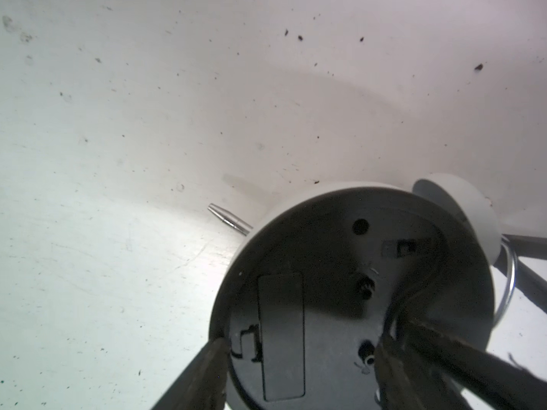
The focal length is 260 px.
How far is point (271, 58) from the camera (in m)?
0.118
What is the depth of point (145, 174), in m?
0.125
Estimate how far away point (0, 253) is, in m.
0.128
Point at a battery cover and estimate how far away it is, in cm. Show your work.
Position in the image: (281, 333)
Endpoints: (260, 338), (304, 336)
Apparent size = sqrt((304 - 260)**2 + (338 - 336)**2) = 44 px
Physical size ~ 1.7 cm
Distance = focal length * physical size / apparent size = 260 * 1.7 / 44 = 10.0 cm
